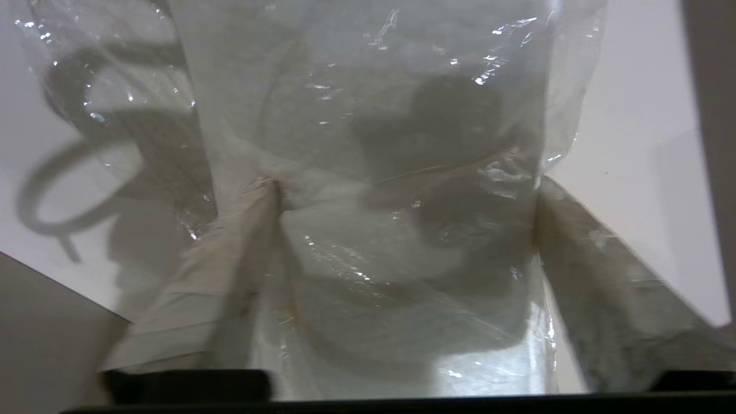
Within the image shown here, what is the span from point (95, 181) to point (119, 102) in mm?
87

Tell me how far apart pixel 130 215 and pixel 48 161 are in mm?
68

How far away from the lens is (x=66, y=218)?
12.03 inches

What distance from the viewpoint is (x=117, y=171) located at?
28.3 cm

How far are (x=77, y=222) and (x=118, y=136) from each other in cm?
10.5

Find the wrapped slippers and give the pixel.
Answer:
[368,143]

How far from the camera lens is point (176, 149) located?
24.9cm

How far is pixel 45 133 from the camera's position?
27.1 centimetres

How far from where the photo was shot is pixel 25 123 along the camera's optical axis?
0.863 feet

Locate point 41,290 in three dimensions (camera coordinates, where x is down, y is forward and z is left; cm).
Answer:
(7.1, 32.0, 28.9)

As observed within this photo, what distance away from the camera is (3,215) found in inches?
11.64

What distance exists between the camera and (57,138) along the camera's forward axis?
0.900 ft

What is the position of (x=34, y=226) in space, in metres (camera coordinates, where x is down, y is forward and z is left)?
(0.015, 0.304, 0.281)

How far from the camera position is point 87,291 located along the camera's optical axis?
0.33m
